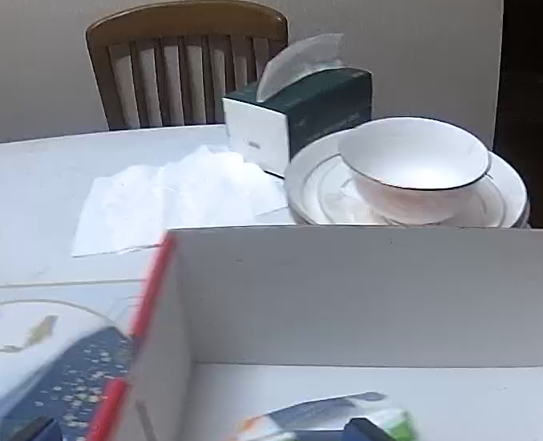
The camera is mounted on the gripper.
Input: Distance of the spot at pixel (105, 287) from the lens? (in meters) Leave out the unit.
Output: 0.467
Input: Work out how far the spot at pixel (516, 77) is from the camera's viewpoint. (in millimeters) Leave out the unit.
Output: 2793
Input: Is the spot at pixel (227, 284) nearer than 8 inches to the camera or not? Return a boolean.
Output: False
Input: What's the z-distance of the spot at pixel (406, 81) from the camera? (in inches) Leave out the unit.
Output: 52.8
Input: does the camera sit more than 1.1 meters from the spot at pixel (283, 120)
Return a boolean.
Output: False
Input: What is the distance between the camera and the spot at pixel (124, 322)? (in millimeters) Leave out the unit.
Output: 429
